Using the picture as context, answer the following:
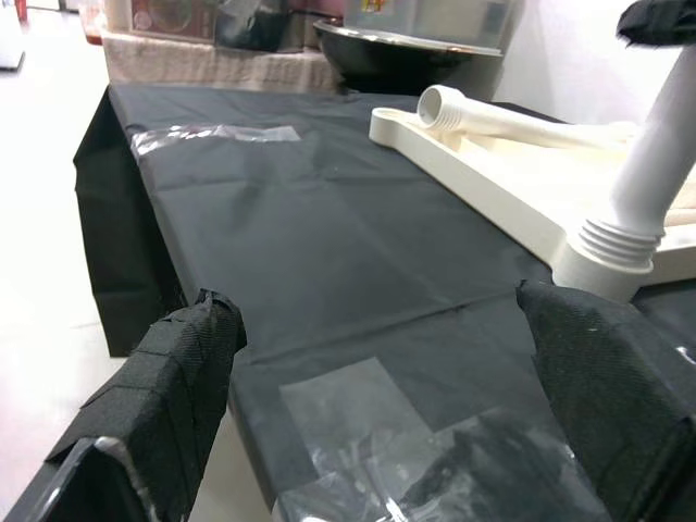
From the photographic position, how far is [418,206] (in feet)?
1.27

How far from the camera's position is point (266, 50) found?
1076 mm

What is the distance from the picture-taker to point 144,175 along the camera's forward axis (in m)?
0.38

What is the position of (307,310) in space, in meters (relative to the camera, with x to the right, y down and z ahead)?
(-0.027, 0.030, 0.242)

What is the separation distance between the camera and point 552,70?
89.7 cm

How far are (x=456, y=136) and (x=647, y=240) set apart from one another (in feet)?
0.83

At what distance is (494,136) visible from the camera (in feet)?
1.72

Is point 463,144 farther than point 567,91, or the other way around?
point 567,91

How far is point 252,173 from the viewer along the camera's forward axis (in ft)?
1.26

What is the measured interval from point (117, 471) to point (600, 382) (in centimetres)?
7.5

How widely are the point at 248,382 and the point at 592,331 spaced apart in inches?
6.11

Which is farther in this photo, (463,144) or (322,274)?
(463,144)

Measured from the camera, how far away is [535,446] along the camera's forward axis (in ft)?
0.61

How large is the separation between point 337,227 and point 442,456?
18.9cm

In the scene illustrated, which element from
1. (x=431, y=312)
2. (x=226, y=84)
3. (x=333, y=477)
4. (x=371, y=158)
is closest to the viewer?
(x=333, y=477)

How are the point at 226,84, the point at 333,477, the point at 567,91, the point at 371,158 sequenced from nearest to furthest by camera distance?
1. the point at 333,477
2. the point at 371,158
3. the point at 567,91
4. the point at 226,84

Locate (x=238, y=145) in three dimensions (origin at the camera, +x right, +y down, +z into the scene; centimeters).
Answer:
(-11.4, -10.9, 43.1)

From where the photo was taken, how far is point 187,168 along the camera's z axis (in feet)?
1.22

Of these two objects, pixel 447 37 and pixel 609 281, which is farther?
pixel 447 37

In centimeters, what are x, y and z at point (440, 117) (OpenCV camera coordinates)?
(9.3, -15.0, 47.9)

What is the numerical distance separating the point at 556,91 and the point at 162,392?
1.01 metres

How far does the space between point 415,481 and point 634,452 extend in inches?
4.46

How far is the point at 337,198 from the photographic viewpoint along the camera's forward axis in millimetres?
372
